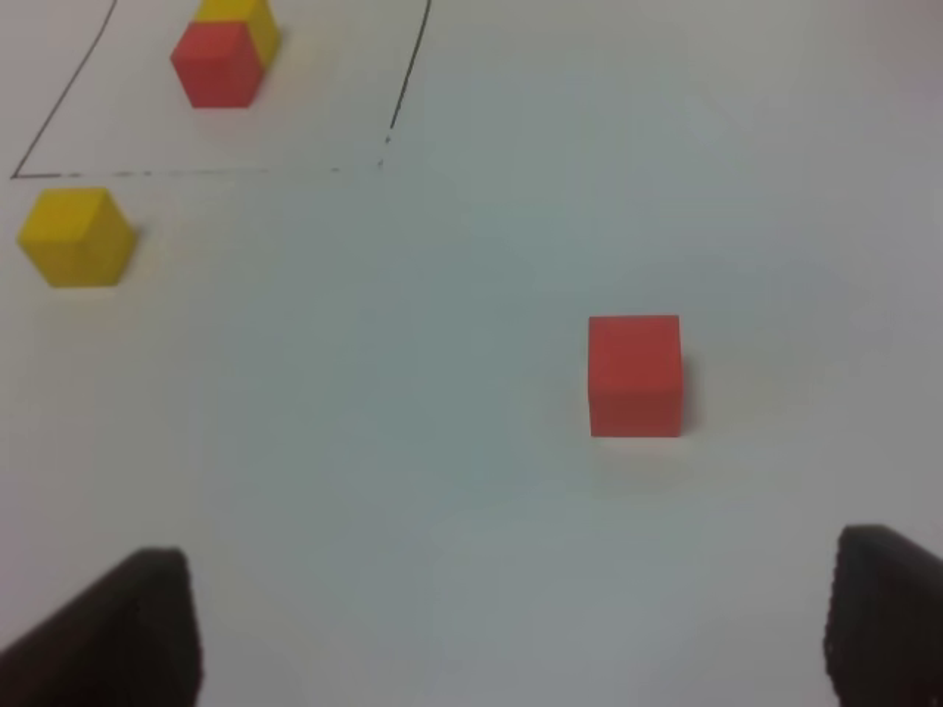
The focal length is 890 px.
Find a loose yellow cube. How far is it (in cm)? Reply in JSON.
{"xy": [78, 234], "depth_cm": 48.7}
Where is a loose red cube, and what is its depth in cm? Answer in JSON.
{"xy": [637, 377], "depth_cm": 38.4}
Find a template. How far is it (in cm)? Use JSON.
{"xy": [313, 106], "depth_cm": 59.7}
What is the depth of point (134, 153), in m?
0.59
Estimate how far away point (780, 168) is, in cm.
50.7
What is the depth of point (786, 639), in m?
0.34
